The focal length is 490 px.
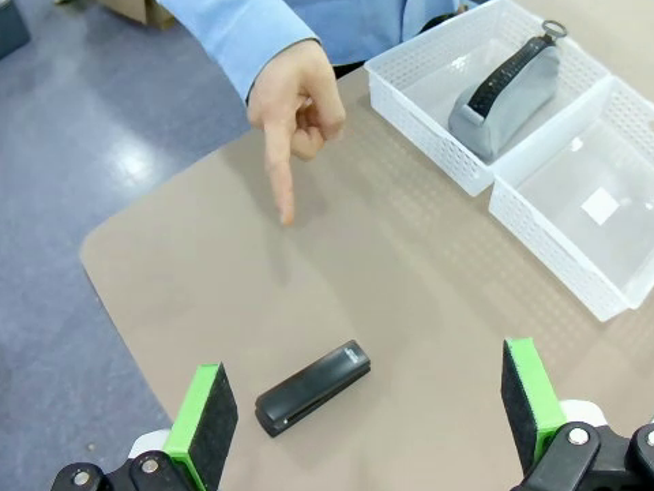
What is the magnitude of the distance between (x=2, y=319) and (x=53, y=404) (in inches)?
15.53

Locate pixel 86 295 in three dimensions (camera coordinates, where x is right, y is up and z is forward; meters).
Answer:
(-0.798, -0.171, 1.509)

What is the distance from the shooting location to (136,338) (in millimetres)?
507

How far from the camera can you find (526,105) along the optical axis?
615 millimetres

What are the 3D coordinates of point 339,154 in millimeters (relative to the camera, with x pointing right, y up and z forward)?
(16, 114, 615)

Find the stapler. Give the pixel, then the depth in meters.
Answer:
[311,388], 0.438 meters

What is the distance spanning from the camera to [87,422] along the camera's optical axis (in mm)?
1301

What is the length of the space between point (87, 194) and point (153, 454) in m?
1.828

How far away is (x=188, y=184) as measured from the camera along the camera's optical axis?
59.8cm

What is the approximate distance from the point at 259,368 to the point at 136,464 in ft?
1.295

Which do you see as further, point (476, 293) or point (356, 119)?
point (356, 119)

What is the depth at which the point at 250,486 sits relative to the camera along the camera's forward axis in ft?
1.429

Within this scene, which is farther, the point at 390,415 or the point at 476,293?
the point at 476,293

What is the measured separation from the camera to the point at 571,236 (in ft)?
1.803

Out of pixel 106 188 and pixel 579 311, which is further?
pixel 106 188

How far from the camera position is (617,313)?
45.9 cm

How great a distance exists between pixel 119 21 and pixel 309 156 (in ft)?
7.602

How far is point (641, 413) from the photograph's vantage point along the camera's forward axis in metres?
0.448
